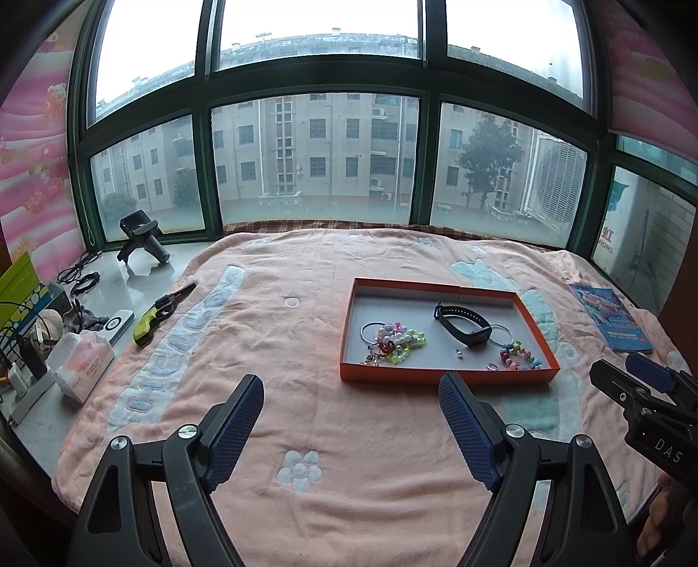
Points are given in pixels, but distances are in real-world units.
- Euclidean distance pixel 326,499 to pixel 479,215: 78 cm.
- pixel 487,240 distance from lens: 68 cm.
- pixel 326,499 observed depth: 19 cm.
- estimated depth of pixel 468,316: 40 cm.
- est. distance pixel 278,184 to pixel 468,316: 59 cm.
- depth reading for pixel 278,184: 67 cm.
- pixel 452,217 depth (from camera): 71 cm.
